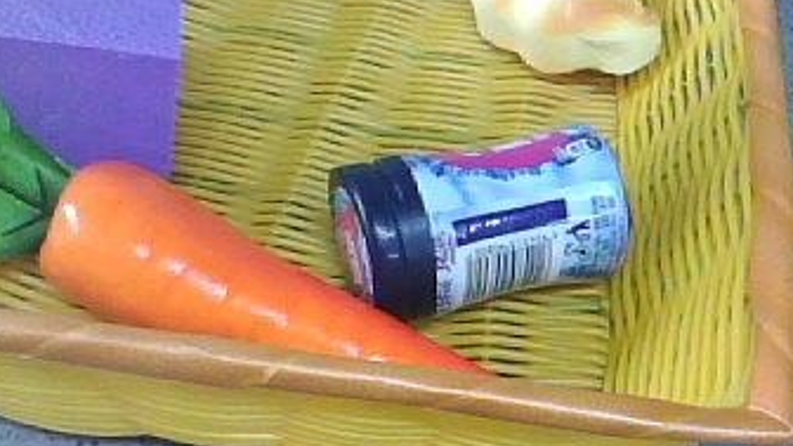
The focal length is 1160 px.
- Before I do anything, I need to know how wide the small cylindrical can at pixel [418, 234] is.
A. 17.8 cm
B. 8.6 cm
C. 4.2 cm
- C
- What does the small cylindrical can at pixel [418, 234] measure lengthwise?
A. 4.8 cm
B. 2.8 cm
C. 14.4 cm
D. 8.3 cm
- D
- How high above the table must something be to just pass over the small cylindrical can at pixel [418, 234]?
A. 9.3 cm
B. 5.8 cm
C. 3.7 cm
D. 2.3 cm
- B
